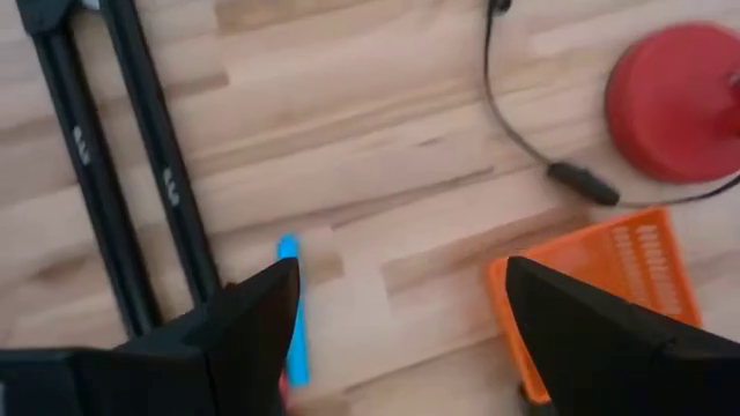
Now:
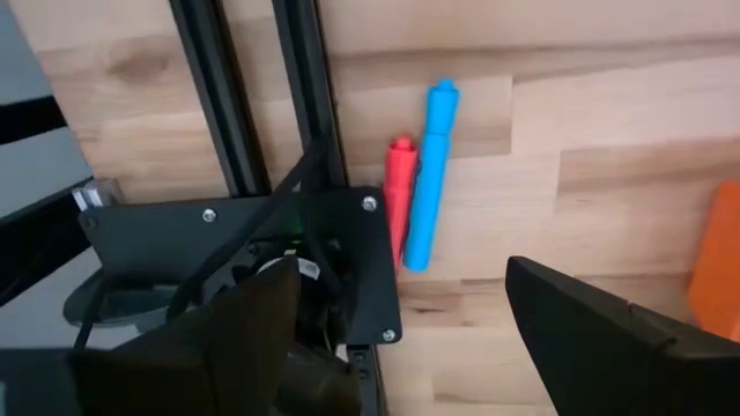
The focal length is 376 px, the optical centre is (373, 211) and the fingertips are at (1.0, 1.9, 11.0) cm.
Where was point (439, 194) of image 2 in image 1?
[302, 318]
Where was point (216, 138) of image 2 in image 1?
[122, 308]
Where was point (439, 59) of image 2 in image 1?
[280, 224]
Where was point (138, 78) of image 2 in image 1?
[57, 280]
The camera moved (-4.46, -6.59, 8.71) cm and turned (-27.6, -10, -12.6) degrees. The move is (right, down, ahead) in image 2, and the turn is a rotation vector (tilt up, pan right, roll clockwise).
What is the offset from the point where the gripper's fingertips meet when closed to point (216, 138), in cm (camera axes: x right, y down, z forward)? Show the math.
Match in image 1: (122, 308)
Lens distortion: small
With the camera's turn undone = (122, 308) rotated by (27.6, 10, 12.6) degrees = (209, 77)
Parallax in y = 77 - 138 = -61 px
Pixels from centre = 77 - 211 = -134 px
Depth = (focal length * move down - pixels from centre * move ahead) / parallax = (376 * (-6.59) - (-134) * 8.71) / (-61) = (-2477.84 - (-1167.14)) / (-61) = -1310.7 / (-61) = 21.5 cm
Right of the camera = (x - centre x) * depth / focal length = (216 - 373) * 21.5 / 376 = -9.0 cm
Down from the camera = (y - centre y) * depth / focal length = (138 - 211) * 21.5 / 376 = -4.2 cm
From the fingertips = (right, down, depth) - fingertips = (-9.0, -4.2, 21.5) - (1.0, 1.9, 11.0) = (-10.0, -6.1, 10.5) cm
Between the fingers? no
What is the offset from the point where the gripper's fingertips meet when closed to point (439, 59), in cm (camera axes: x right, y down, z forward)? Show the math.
Match in image 1: (280, 224)
Lens distortion: small
With the camera's turn undone = (280, 224) rotated by (27.6, 10, 12.6) degrees = (362, 18)
Parallax in x = 362 - 439 = -77 px
Pixels from centre = 362 - 373 = -11 px
Depth = (focal length * move right - pixels from centre * move ahead) / parallax = (376 * (-4.46) - (-11) * 8.71) / (-77) = (-1676.96 - (-95.81)) / (-77) = -1581.15 / (-77) = 20.5 cm
Right of the camera: about 3.7 cm
Down from the camera: about -8.4 cm
From the fingertips = (right, down, depth) - fingertips = (3.7, -8.4, 20.5) - (1.0, 1.9, 11.0) = (2.7, -10.3, 9.5) cm
Between the fingers? no
